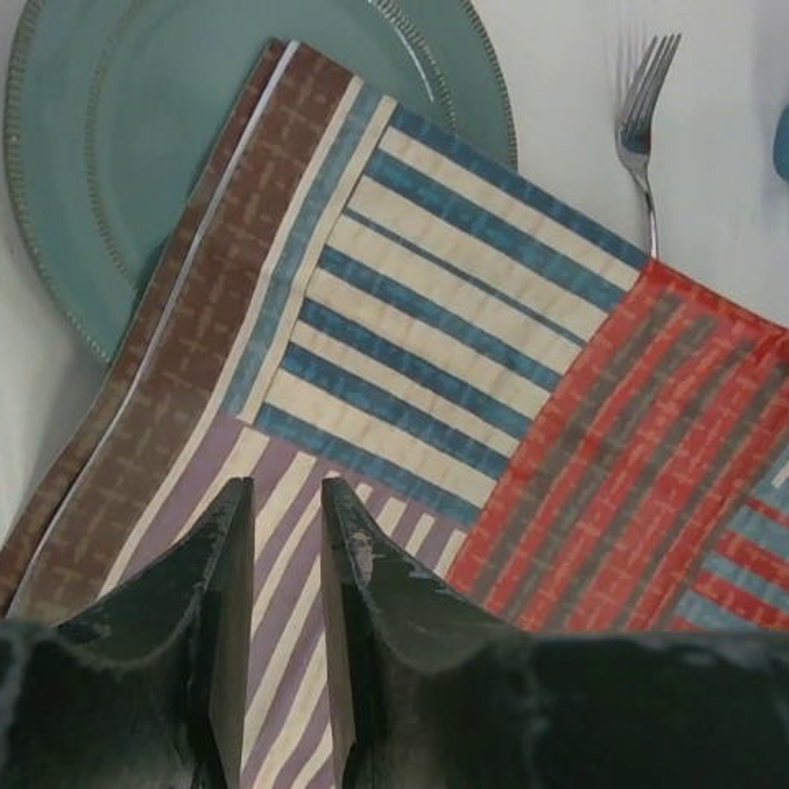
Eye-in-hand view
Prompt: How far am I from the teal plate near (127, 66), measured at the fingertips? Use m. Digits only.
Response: 0.183

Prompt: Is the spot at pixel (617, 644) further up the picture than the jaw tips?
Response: no

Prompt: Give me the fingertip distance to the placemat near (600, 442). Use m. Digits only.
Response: 0.223

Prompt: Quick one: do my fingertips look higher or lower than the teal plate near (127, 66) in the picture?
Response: lower

